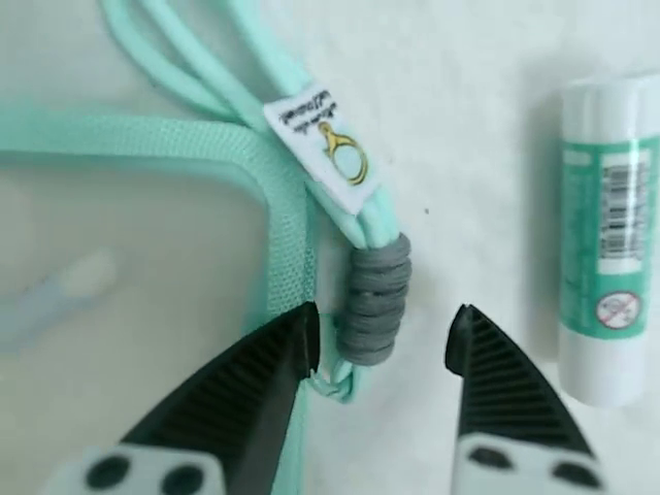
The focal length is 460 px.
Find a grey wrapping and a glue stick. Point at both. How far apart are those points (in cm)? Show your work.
Grey wrapping: pixel (373, 299), depth ≈ 13.0 cm
Glue stick: pixel (608, 237), depth ≈ 11.6 cm
Gap across the image ≈ 6.0 cm
Depth gap = 13.0 - 11.6 = 1.4 cm
Distance = sqrt(gap across the image^2 + depth gap^2) = sqrt(6.0^2 + 1.4^2) = 6.2 cm
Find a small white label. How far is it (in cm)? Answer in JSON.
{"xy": [321, 144], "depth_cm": 11.8}
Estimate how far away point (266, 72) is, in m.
0.119
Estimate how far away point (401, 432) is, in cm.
16.3
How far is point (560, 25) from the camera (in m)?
0.117
